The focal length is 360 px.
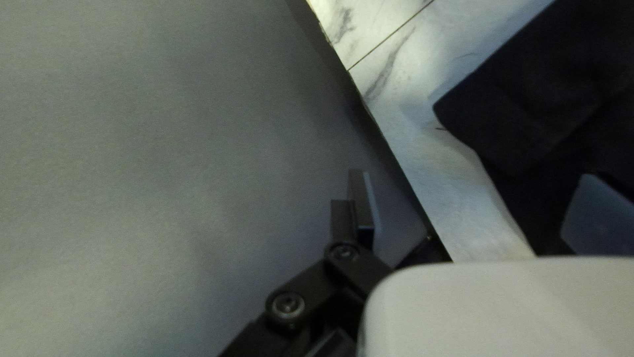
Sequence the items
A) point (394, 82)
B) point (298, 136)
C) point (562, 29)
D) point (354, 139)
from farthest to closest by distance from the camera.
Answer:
1. point (354, 139)
2. point (298, 136)
3. point (394, 82)
4. point (562, 29)

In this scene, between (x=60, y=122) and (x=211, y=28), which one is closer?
(x=60, y=122)

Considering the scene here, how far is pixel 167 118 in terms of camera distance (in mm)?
189

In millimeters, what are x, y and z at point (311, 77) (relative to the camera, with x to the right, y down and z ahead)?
(-5, -74, 242)

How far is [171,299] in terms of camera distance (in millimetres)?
165

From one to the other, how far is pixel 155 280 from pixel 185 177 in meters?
0.053

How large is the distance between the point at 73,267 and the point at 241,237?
0.074 m

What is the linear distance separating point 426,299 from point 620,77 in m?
0.122

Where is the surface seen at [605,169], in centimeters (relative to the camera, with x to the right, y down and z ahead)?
(11.7, -0.7, 14.6)

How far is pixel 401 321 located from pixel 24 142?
0.175 m

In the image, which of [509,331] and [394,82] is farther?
[394,82]

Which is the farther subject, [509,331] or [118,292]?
[118,292]

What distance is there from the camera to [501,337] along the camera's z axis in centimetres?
6.2

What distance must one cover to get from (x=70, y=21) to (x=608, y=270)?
23.6 cm

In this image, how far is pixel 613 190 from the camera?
12.6 centimetres

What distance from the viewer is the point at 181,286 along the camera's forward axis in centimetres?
16.9

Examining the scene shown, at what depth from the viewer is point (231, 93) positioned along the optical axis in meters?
0.212

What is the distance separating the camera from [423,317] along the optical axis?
2.64 inches

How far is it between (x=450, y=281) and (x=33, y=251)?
0.527 ft

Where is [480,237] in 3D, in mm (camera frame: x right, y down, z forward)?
(95, 29, 210)

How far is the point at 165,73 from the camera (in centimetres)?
19.6

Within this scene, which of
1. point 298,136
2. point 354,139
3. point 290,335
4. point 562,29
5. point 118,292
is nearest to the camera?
point 290,335

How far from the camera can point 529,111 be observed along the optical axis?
0.151m
